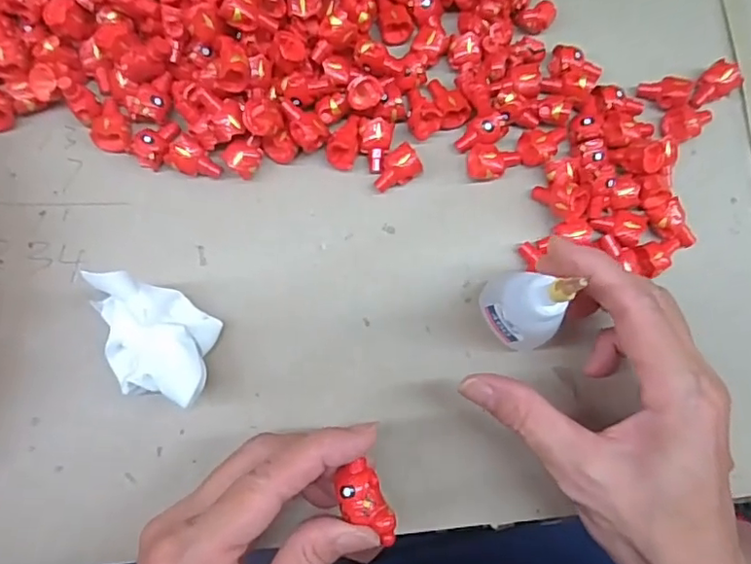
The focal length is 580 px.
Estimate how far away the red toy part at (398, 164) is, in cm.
28.6
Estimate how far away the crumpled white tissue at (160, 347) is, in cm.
25.3
